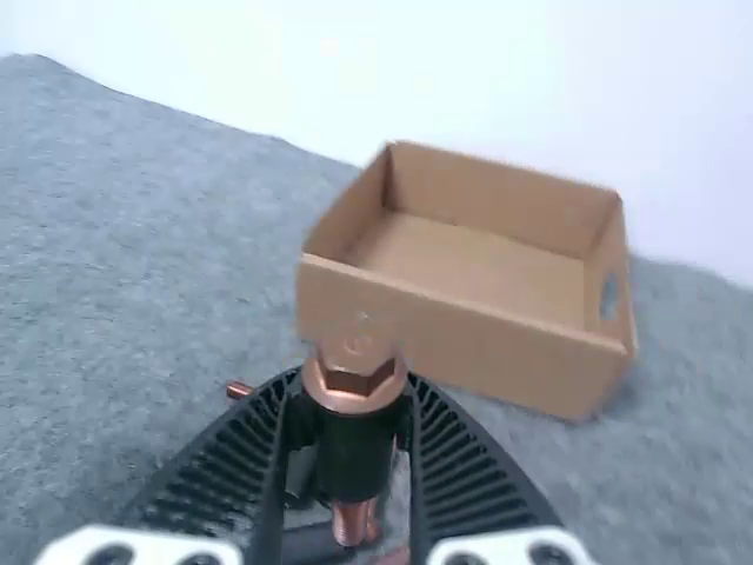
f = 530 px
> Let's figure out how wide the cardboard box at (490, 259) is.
roughly 198 millimeters
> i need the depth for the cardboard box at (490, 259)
roughly 434 millimeters
